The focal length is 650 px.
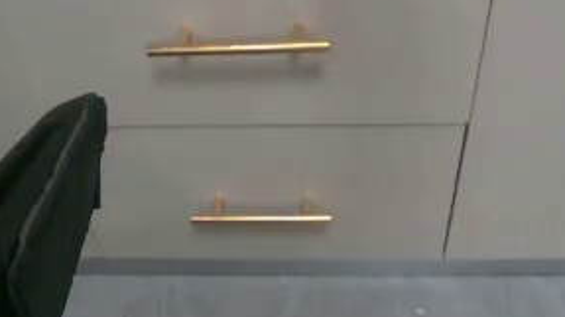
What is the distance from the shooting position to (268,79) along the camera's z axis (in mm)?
587

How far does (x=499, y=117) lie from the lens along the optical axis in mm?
610

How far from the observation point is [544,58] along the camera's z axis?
1.815ft

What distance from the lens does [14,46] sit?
1.873 feet

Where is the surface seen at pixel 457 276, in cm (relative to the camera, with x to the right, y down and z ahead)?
(22.1, 14.8, 80.8)

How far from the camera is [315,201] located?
0.722 m

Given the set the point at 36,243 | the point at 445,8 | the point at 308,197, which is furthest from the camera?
the point at 308,197

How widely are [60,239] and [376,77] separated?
49.0 centimetres

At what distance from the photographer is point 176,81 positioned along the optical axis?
1.941 ft

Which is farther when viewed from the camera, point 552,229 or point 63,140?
point 552,229

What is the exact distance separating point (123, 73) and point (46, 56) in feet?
0.223

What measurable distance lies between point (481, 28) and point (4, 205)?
49.0 centimetres

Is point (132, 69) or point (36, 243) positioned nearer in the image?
point (36, 243)

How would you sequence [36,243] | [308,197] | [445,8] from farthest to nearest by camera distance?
1. [308,197]
2. [445,8]
3. [36,243]

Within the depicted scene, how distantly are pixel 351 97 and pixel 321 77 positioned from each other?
3.6 cm

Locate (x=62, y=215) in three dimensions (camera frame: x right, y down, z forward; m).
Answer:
(-0.038, 0.010, 0.113)

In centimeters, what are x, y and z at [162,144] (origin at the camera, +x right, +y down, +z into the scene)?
(-12.1, -1.4, 65.7)

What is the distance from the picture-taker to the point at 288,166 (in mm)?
677

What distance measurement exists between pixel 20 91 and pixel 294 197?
0.299m

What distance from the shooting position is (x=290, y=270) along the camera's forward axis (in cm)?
82.9

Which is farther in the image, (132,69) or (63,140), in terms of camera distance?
(132,69)

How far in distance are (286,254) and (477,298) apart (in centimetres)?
24.1

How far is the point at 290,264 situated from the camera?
2.734ft
